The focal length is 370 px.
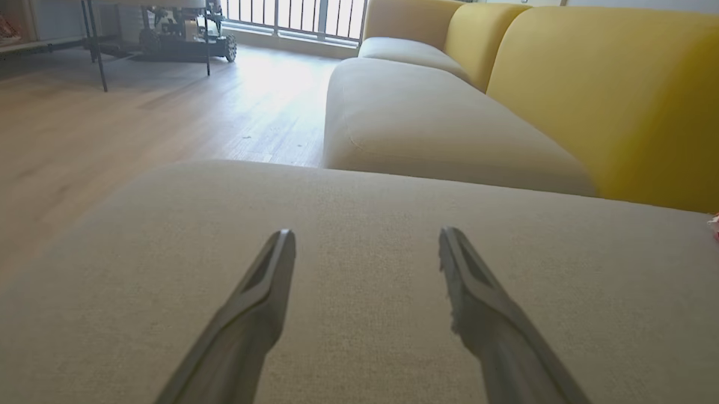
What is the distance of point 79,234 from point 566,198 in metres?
0.595

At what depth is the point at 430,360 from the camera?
0.249 meters

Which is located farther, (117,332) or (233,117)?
(233,117)

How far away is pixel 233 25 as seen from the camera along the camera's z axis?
151.52 inches

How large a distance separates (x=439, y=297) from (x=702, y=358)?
0.216 m

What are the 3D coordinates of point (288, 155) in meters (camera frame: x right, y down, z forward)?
(-0.295, -0.195, 1.535)

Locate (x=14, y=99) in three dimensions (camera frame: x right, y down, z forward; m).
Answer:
(-1.564, -0.464, 1.620)

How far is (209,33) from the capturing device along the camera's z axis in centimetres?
280.7

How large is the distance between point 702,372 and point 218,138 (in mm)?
1632

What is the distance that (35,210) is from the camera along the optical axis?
98.8 cm

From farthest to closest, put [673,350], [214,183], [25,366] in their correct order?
1. [214,183]
2. [673,350]
3. [25,366]

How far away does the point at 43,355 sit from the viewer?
0.741 ft

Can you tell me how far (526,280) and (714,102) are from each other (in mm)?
633

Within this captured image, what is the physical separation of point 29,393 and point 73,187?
3.750 ft

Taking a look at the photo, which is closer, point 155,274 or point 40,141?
point 155,274

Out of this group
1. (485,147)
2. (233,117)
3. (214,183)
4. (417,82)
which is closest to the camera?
(214,183)

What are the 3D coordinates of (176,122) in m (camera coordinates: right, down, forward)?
(-0.827, -0.360, 1.658)

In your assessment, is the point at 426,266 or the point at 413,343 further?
the point at 426,266

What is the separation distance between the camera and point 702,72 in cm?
62.8

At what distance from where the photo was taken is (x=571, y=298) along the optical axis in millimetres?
316

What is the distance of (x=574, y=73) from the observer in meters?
0.987

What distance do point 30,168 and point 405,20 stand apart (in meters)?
2.523

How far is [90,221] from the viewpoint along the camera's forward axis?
14.42 inches
